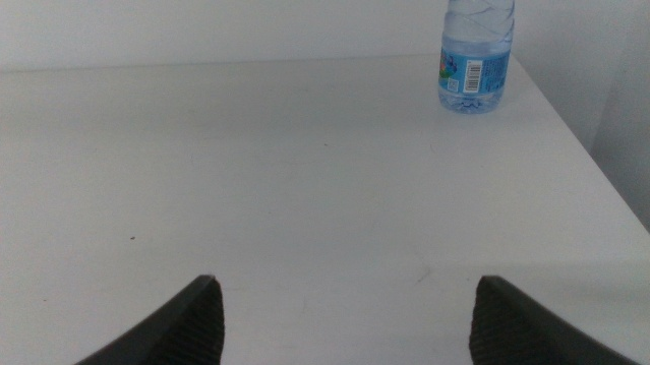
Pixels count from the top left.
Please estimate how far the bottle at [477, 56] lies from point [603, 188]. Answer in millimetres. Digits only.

162

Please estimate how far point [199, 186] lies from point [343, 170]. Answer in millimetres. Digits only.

125

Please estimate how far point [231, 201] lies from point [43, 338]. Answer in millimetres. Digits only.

157

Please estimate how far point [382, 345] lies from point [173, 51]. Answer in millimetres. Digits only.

510

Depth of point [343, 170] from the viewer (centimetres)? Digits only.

40.6

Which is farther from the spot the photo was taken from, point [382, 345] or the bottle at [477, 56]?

bottle at [477, 56]

